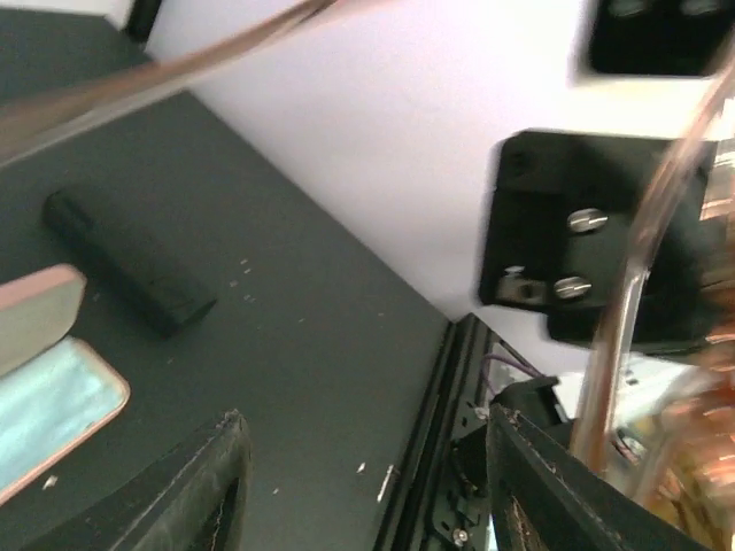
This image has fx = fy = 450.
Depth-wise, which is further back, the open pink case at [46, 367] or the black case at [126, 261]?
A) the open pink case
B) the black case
B
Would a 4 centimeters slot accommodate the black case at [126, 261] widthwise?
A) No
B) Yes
A
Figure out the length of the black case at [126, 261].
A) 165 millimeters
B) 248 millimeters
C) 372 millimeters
A
